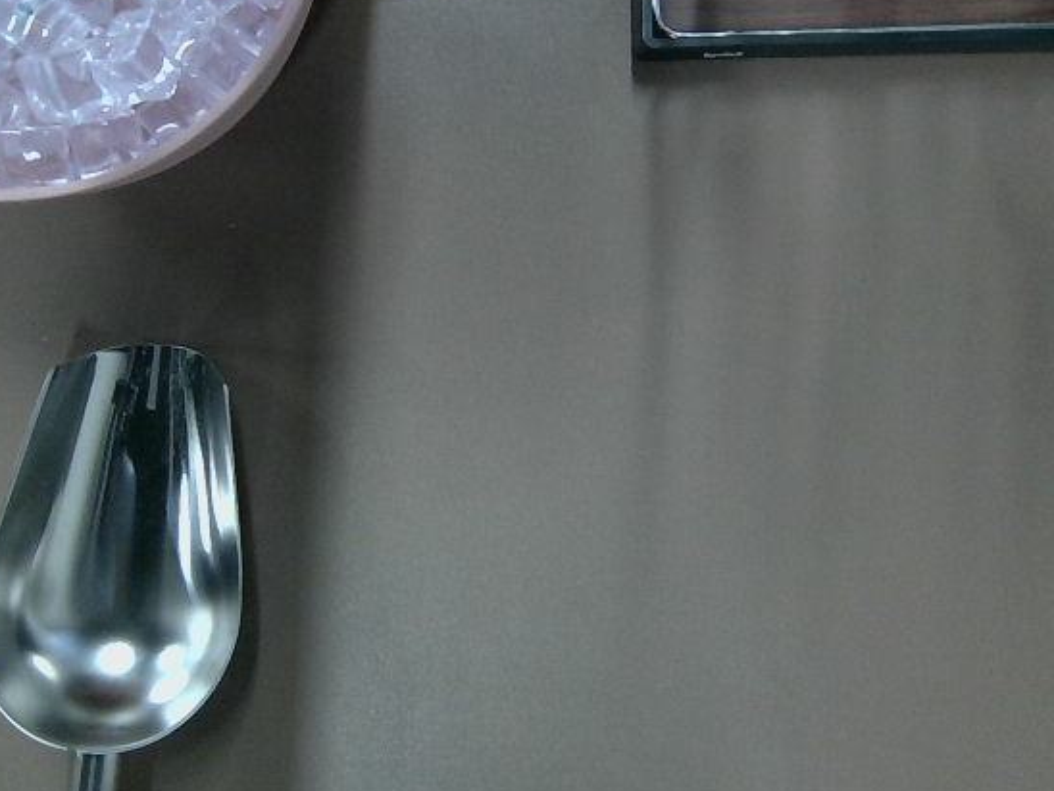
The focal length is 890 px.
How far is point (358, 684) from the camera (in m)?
0.362
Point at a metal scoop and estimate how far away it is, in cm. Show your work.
Pixel: (106, 614)
Opposite edges: (64, 748), (190, 352)
Span in the image = sqrt((190 - 64)**2 + (748 - 352)**2) = 416 px
True span ~ 14.9 cm
Distance = focal length * true span / span in the image = 890 * 14.9 / 416 = 31.9 cm
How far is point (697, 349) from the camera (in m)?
0.360
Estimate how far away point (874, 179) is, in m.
0.359
